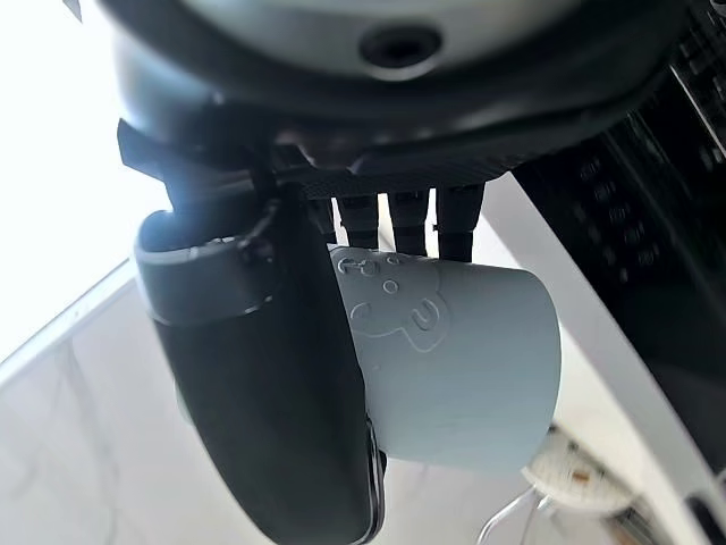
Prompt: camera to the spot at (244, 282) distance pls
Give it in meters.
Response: 0.061 m

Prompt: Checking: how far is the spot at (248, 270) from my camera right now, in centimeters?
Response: 6.1 cm

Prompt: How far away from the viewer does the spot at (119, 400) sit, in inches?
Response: 27.9 in

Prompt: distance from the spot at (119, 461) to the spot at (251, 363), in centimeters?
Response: 88.5 cm

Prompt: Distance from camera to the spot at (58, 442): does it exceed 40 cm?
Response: yep

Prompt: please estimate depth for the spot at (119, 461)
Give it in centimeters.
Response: 71.5 cm

